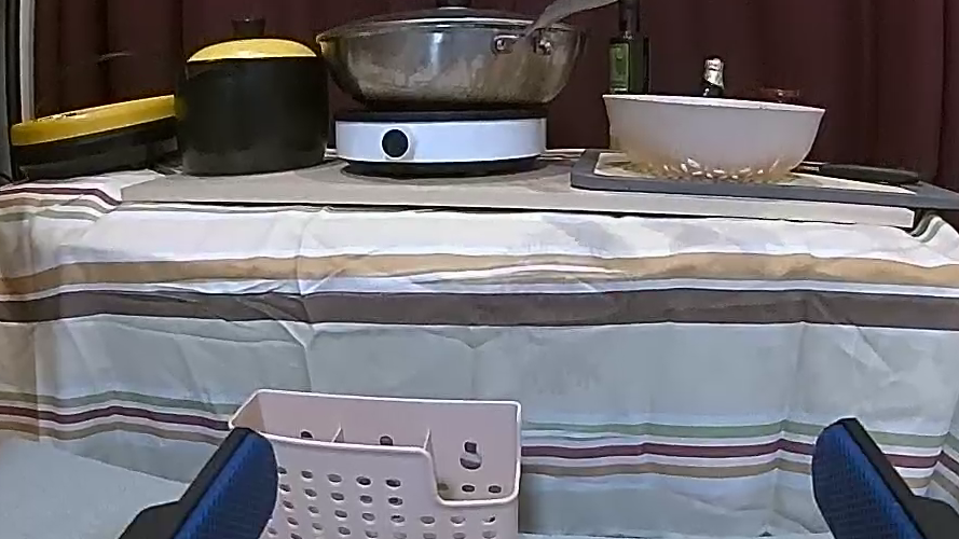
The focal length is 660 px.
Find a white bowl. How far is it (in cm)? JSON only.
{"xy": [683, 138], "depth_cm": 60.3}
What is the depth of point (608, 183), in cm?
63.4
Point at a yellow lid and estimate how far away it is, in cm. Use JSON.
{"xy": [155, 108], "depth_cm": 79.5}
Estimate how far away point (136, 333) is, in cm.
62.5
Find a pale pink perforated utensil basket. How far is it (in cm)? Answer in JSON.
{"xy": [395, 493], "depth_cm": 37.9}
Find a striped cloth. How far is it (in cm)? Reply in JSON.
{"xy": [676, 361], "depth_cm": 55.4}
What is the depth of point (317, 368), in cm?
59.7
